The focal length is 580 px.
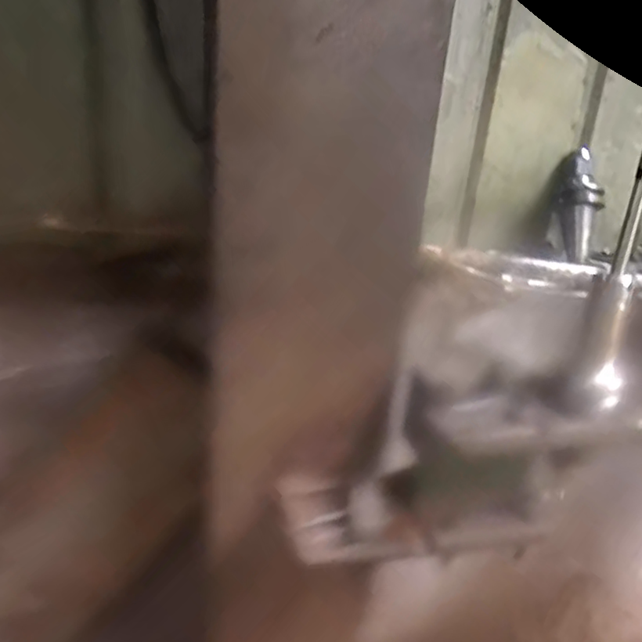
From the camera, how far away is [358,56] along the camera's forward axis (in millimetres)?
528

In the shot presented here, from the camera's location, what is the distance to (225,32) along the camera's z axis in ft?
1.604

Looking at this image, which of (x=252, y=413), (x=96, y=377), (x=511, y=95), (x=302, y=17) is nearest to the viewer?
(x=302, y=17)

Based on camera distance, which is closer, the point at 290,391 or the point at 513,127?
the point at 290,391

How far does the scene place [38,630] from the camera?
1.057m

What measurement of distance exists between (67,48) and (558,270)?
1.002 meters

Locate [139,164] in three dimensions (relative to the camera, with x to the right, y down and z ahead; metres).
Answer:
(-0.332, -0.286, 1.053)

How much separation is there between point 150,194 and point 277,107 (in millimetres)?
655

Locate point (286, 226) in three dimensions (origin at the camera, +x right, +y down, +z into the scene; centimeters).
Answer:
(-3.4, -9.4, 57.3)

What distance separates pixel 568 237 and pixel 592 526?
64.0 cm

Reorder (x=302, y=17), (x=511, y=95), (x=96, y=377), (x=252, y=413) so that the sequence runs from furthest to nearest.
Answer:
(x=511, y=95), (x=96, y=377), (x=252, y=413), (x=302, y=17)

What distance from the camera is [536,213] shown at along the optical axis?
46.00 inches

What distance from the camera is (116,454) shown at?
3.189 ft

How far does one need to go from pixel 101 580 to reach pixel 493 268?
3.003ft

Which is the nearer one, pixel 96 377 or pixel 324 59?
pixel 324 59

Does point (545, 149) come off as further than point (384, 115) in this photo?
Yes

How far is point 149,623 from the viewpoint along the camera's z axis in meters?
1.124

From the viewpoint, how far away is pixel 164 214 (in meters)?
1.151

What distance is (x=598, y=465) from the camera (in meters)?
1.199

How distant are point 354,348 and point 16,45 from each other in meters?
0.817

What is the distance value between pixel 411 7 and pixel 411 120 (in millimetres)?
98

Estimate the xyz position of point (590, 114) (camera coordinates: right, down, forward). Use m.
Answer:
(0.519, -0.397, 1.106)

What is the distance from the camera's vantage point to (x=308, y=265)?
60.1cm
